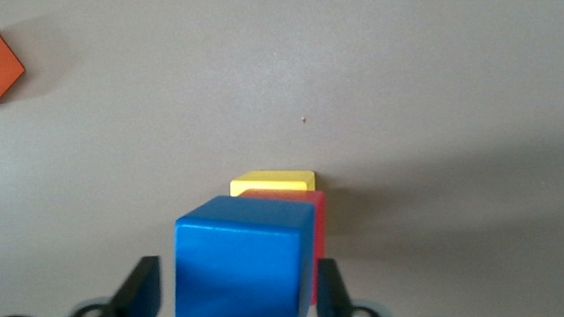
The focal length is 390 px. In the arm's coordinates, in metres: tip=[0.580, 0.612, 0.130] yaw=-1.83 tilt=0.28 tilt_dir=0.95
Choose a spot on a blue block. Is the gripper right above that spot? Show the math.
Blue block: at (242, 271)
Where the gripper would land: (241, 277)
Offset right in the image: about 0.008 m
Offset up in the image: about 0.010 m
Image right, in the arm's axes = (cos(yaw), sin(yaw)) = (cos(-1.83), sin(-1.83)) = (-0.256, -0.967)
Image up, in the arm's axes = (-sin(yaw), cos(yaw)) = (0.967, -0.256)
Move = offset right * image right + offset up * image up = 0.008 * (-0.256, -0.967) + 0.010 * (0.967, -0.256) = (0.008, -0.010) m
New position = tip + move = (0.580, 0.612) + (0.008, -0.010) = (0.588, 0.602) m
Length of the move = sqrt(0.008^2 + (-0.010)^2) = 0.013 m
Lined up (within 0.02 m)? 0.013 < 0.02, so yes
